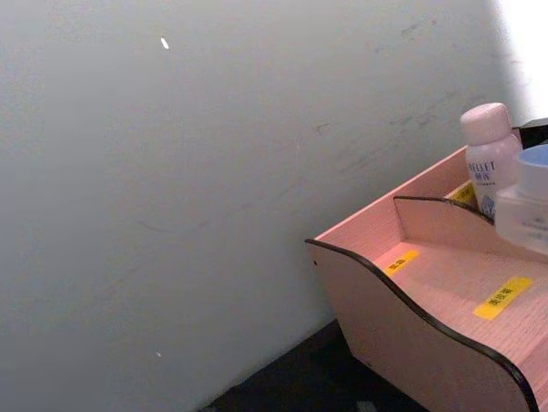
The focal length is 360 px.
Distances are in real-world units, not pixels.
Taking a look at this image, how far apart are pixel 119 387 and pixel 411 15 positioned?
0.524 m

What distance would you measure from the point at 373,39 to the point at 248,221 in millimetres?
245

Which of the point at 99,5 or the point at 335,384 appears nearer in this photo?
the point at 99,5

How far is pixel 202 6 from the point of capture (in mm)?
328

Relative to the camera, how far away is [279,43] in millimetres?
359

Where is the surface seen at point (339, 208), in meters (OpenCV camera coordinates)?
(0.077, 0.003, 0.426)

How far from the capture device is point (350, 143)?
41.1 cm

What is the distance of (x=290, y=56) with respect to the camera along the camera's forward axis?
0.366 metres

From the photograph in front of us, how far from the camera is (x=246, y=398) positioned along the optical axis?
1.364ft

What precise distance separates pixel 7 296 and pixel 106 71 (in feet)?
0.734

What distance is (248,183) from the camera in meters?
0.382

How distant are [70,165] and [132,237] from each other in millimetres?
87

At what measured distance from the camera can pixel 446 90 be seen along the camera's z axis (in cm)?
43.9

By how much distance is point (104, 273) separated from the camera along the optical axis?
1.164 ft

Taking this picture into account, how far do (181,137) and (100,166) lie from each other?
0.258 ft

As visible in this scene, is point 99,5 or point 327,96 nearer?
point 99,5

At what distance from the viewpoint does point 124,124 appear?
33.0 cm

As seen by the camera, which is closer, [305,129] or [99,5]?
[99,5]

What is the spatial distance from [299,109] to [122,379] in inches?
13.57

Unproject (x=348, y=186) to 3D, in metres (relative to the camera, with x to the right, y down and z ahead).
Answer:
(0.088, -0.023, 0.423)

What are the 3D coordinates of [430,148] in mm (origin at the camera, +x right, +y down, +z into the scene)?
(199, -74, 452)
